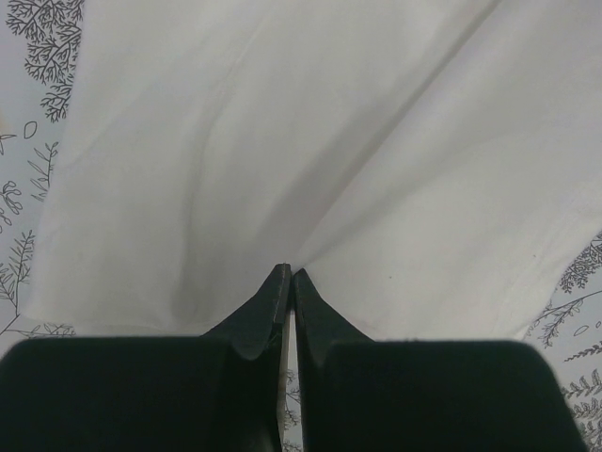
- How far back from the lens is the spot at (98, 149), in inches? A rough figure will do. Just the number.
= 6
- Which of these is closer to the viewer: the spot at (340, 116) or the spot at (165, 314)?
= spot at (340, 116)
- Compute the depth of the spot at (514, 220) in camera coordinates. I need it in inches. A rough figure will do. Just the number.
= 7
- What is the distance between the camera and the spot at (156, 33), in inches? A rough figure will do. Just the number.
= 6
